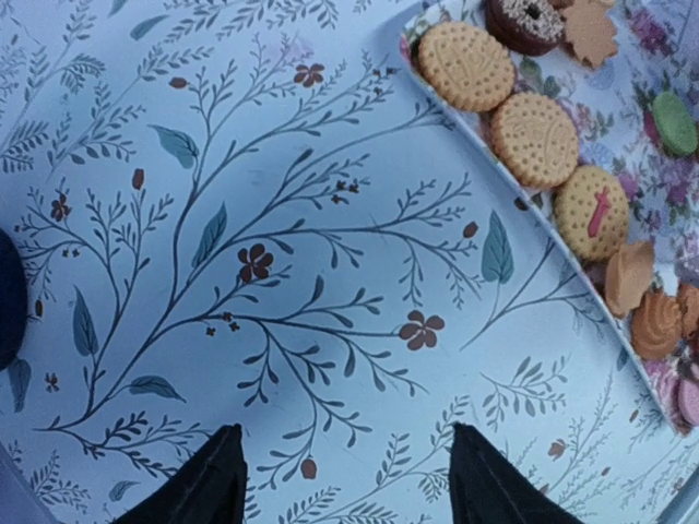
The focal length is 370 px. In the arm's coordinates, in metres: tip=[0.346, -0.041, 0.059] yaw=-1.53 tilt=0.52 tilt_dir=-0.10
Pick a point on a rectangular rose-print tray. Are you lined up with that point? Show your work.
Rectangular rose-print tray: at (607, 100)
Going straight down, the gripper lands at: (337, 389)
Gap right in the picture ≈ 0.158 m
Gap up in the picture ≈ 0.148 m
Picture right, in the arm's axes = (cos(yaw), sin(yaw)) = (cos(-1.53), sin(-1.53)) = (0.041, -0.999)
Picture up, in the arm's axes = (-sin(yaw), cos(yaw)) = (0.999, 0.041)
Move = gap right · picture right + gap up · picture up = 0.158 · (0.041, -0.999) + 0.148 · (0.999, 0.041) = (0.154, -0.152) m
New position = tip + move = (0.346, -0.041) + (0.154, -0.152) = (0.500, -0.193) m
Length of the move = √(0.154² + (-0.152)²) = 0.216 m
Lined up (within 0.02 m)? 0.216 ≥ 0.02, so no
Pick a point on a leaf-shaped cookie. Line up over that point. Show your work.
Leaf-shaped cookie: at (591, 32)
Going straight down, the gripper lands at: (337, 389)
Gap right in the picture ≈ 0.144 m
Gap up in the picture ≈ 0.183 m
Picture right, in the arm's axes = (cos(yaw), sin(yaw)) = (cos(-1.53), sin(-1.53)) = (0.041, -0.999)
Picture up, in the arm's axes = (-sin(yaw), cos(yaw)) = (0.999, 0.041)
Move = gap right · picture right + gap up · picture up = 0.144 · (0.041, -0.999) + 0.183 · (0.999, 0.041) = (0.189, -0.136) m
New position = tip + move = (0.346, -0.041) + (0.189, -0.136) = (0.535, -0.177) m
Length of the move = √(0.189² + (-0.136)²) = 0.233 m
Lined up before moving (within 0.02 m)? 0.233 ≥ 0.02, so no
